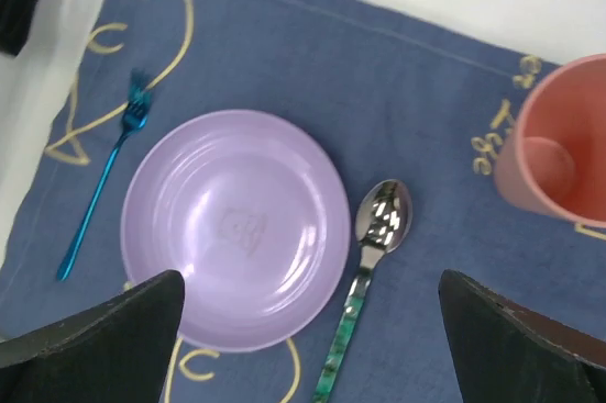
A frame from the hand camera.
The straight-line distance between the gripper tips and the pink cup seen at [595, 140] is 24.3 cm.
